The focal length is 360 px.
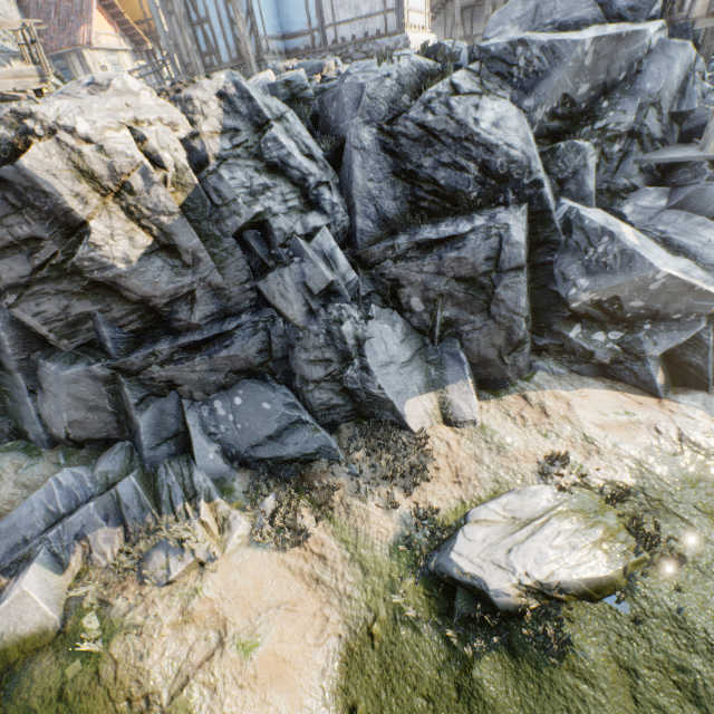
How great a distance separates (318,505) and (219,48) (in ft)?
55.2

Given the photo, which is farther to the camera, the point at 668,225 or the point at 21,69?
the point at 668,225

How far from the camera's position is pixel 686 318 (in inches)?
406

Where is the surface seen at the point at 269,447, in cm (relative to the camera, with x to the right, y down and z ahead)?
(-215, 224, 878)

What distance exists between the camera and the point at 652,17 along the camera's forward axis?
10133 mm

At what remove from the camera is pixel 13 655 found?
609cm

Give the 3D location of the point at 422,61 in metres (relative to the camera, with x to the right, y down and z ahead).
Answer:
(1.60, -7.23, 8.74)

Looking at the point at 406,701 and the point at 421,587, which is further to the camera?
the point at 421,587

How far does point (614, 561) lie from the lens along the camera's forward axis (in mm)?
6680

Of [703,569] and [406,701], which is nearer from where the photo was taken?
[406,701]

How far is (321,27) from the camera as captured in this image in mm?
13148

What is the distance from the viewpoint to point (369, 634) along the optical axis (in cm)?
638

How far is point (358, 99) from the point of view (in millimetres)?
8336

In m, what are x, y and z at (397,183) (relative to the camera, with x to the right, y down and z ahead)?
(1.03, -4.37, 8.99)

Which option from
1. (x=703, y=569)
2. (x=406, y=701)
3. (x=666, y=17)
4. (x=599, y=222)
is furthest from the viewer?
(x=666, y=17)

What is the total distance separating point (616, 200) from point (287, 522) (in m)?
13.1

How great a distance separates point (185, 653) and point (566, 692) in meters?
6.16

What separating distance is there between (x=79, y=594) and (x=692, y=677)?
10.5 meters

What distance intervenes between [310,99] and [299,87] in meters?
0.36

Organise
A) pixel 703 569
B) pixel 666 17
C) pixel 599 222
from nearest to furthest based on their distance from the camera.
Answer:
pixel 703 569 → pixel 599 222 → pixel 666 17

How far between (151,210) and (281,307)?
3.06m

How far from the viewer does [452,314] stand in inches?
368

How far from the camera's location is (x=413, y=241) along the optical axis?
861cm
